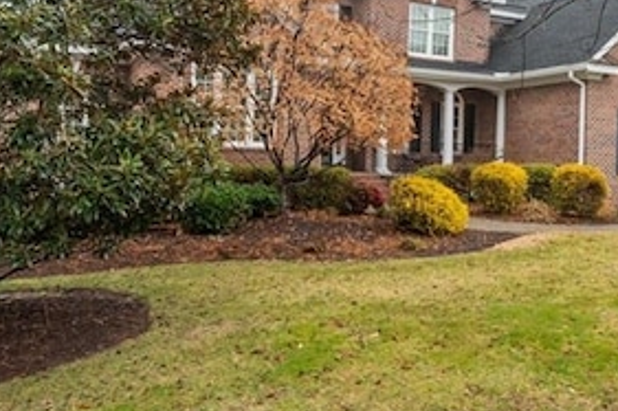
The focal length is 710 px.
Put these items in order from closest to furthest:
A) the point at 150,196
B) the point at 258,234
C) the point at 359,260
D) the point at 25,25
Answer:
the point at 25,25
the point at 150,196
the point at 359,260
the point at 258,234

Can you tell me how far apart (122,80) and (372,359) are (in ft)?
10.9

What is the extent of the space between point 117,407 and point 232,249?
5.28 m

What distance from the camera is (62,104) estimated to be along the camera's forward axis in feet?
16.9

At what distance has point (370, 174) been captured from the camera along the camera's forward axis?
698 inches

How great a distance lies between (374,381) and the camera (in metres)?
4.81

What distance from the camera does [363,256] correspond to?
941 centimetres

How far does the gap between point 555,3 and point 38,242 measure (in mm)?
4229

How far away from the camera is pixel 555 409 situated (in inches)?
167

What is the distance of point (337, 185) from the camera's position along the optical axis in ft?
41.6

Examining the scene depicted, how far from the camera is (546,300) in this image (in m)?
6.66

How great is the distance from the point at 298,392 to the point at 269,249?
16.8 feet

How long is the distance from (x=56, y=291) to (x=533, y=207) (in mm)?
9640

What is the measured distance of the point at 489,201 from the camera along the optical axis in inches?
543

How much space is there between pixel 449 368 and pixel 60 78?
3241mm

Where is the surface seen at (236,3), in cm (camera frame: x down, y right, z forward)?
(-187, -66, 647)

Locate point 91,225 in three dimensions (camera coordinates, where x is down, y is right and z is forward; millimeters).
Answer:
(140, -1762, 6073)

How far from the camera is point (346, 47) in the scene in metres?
11.9

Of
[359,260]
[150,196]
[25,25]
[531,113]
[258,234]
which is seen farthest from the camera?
[531,113]

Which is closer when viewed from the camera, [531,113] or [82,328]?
[82,328]

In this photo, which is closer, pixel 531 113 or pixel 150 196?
pixel 150 196

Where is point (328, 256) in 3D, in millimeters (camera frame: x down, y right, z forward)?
(641, 287, 9395)

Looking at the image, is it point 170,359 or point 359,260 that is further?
point 359,260
